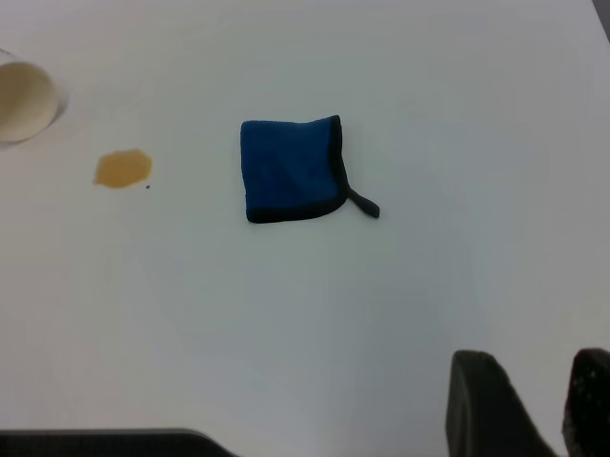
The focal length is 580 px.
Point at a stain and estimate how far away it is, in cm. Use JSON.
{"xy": [123, 168], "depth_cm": 61.0}
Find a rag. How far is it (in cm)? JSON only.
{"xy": [287, 172], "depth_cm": 58.2}
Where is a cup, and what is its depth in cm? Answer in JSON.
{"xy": [24, 99], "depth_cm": 63.4}
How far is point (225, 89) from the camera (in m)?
0.66
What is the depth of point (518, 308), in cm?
50.1
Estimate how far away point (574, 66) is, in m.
0.65
